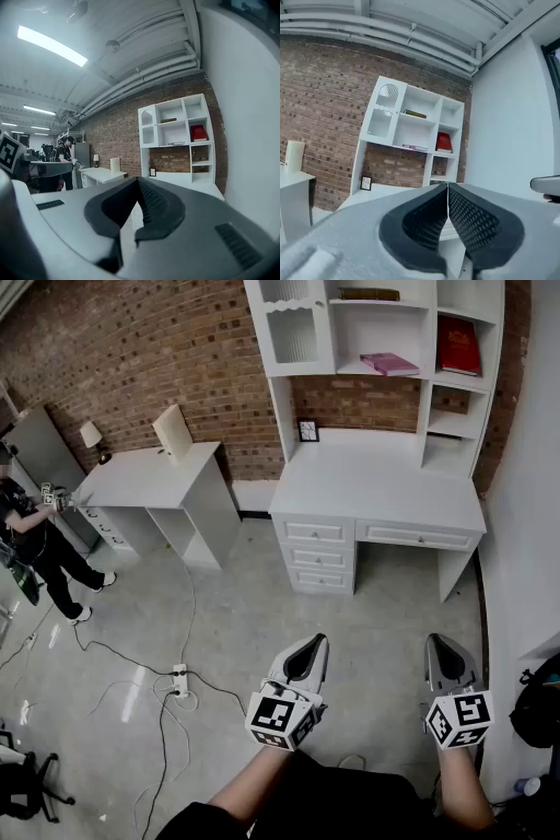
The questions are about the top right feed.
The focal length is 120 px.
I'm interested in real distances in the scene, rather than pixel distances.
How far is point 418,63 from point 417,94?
0.623 metres

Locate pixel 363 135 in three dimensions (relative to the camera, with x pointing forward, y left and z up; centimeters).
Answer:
(107.1, 50.5, 3.8)

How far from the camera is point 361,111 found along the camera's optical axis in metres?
1.379

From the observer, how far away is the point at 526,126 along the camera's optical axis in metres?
0.783

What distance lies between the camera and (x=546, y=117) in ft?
1.929

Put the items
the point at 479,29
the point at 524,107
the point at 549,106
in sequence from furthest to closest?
1. the point at 479,29
2. the point at 524,107
3. the point at 549,106

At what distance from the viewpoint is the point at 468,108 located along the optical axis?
5.535 ft

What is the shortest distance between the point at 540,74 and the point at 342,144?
2.128 m

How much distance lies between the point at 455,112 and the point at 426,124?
42.3 cm

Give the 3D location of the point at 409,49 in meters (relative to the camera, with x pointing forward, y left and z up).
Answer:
(1.372, 0.201, 1.197)

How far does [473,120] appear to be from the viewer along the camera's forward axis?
1.603 meters

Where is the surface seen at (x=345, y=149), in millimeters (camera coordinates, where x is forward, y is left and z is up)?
(1326, 836, -116)

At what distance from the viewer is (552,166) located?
20.50 inches

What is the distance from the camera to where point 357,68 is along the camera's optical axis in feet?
4.543

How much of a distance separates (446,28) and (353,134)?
1.823 metres

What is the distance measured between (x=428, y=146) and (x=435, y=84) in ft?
2.906

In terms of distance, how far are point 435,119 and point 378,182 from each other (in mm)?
960

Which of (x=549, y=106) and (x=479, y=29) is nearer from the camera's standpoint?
(x=549, y=106)

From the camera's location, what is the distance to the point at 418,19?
1.192 metres

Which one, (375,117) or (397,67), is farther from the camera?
(397,67)

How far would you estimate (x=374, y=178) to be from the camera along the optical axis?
1.368 metres

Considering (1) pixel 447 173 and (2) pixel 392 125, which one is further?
(1) pixel 447 173

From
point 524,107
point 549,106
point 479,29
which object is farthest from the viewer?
point 479,29
